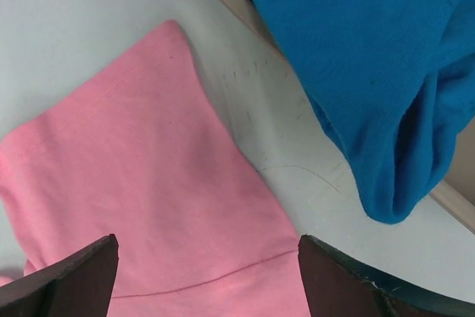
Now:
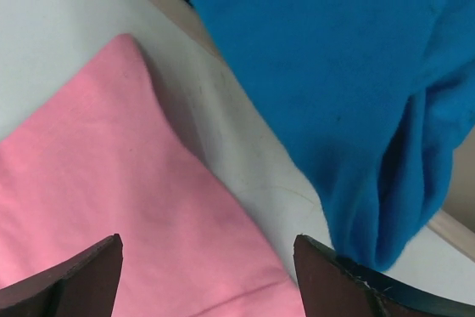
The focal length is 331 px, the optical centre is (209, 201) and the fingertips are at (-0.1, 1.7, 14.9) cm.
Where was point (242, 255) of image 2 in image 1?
[261, 225]
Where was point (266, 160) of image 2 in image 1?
[288, 141]
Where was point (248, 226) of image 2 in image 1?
[269, 199]
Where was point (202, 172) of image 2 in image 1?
[231, 149]
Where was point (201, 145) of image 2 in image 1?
[231, 125]
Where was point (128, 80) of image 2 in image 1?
[172, 60]
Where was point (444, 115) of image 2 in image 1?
[451, 102]
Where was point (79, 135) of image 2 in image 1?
[121, 108]
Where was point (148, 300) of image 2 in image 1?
[171, 263]
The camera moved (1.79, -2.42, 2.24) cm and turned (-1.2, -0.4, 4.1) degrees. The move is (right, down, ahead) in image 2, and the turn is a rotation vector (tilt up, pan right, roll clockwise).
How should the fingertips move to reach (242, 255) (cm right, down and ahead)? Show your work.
Match in image 1: (261, 225)
Lens distortion: small
Corrected for the turn = (261, 225) rotated by (1.2, 0.4, -4.1) degrees = (265, 214)
Disparity in y = 214 - 255 = -41 px
Pixels from centre = 214 - 201 = 13 px
Depth = (focal length * move down - pixels from centre * move ahead) / disparity = (331 * (-2.42) - 13 * 2.24) / (-41) = (-801.02 - 29.12) / (-41) = -830.14 / (-41) = 20.2 cm
Right of the camera = (x - centre x) * depth / focal length = (242 - 209) * 20.2 / 331 = 2.0 cm
Down from the camera = (y - centre y) * depth / focal length = (255 - 201) * 20.2 / 331 = 3.3 cm
From the fingertips = (right, down, depth) - fingertips = (2.0, 3.3, 20.2) - (-0.1, 1.7, 14.9) = (2.1, 1.6, 5.3) cm
Would closing now pinch that exact spot? no
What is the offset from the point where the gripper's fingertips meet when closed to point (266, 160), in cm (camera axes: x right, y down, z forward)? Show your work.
Match in image 1: (288, 141)
Lens distortion: small
Corrected for the turn = (288, 141) rotated by (1.2, 0.4, -4.1) degrees = (286, 128)
Disparity in y = 128 - 160 = -32 px
Pixels from centre = 128 - 201 = -73 px
Depth = (focal length * move down - pixels from centre * move ahead) / disparity = (331 * (-2.42) - (-73) * 2.24) / (-32) = (-801.02 - (-163.52)) / (-32) = -637.5 / (-32) = 19.9 cm
Right of the camera = (x - centre x) * depth / focal length = (266 - 209) * 19.9 / 331 = 3.4 cm
Down from the camera = (y - centre y) * depth / focal length = (160 - 201) * 19.9 / 331 = -2.5 cm
From the fingertips = (right, down, depth) - fingertips = (3.4, -2.5, 19.9) - (-0.1, 1.7, 14.9) = (3.5, -4.2, 5.0) cm
Would closing now pinch that exact spot? no
